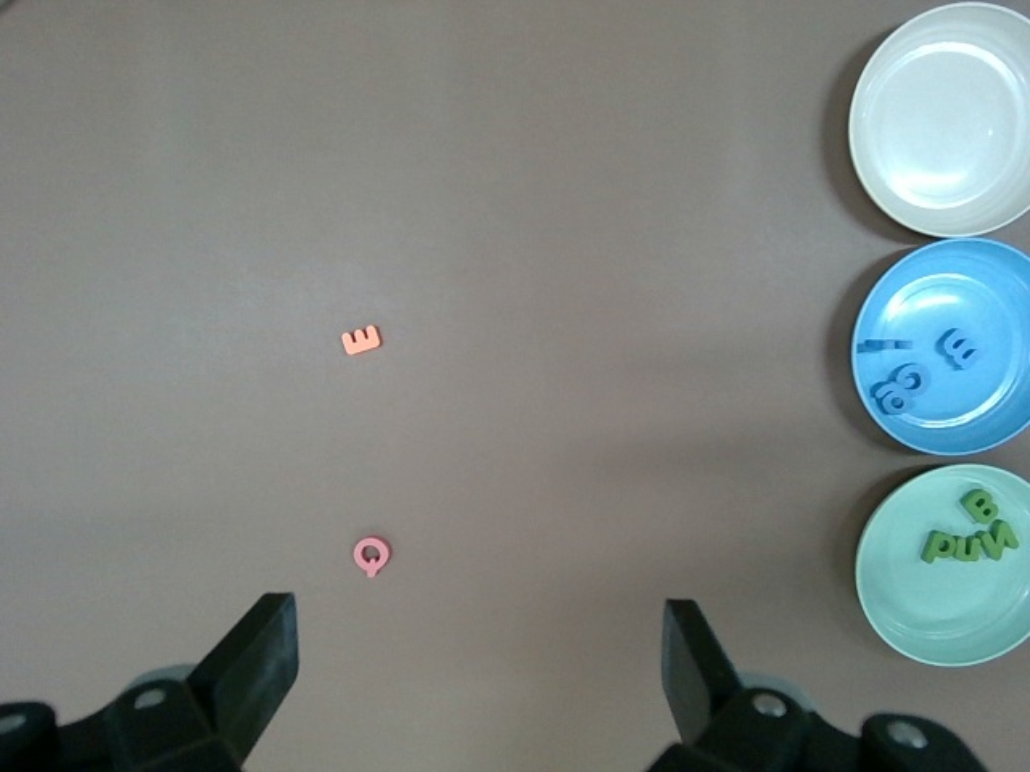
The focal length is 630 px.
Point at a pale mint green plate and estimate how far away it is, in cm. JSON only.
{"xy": [950, 611], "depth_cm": 61.0}
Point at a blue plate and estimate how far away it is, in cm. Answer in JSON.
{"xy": [942, 328], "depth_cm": 57.9}
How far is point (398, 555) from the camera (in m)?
0.600
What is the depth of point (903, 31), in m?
0.532
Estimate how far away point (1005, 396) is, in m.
0.581
